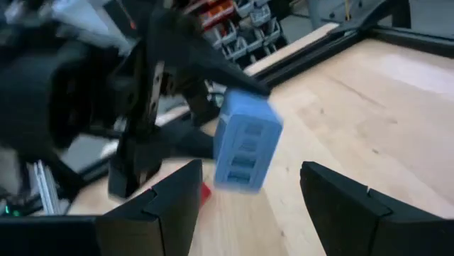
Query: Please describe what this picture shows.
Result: A blue, block-like object is held by a dark mechanical gripper above a light wooden surface, with two black gripper fingers in the foreground and blurred storage bins behind.
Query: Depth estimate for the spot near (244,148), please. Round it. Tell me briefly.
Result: The camera is 5 in from the spot near (244,148).
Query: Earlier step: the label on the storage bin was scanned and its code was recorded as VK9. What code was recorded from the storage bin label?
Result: The recorded code was VK9.
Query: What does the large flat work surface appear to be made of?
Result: Light-coloured wood
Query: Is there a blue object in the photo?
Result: Yes, there is.
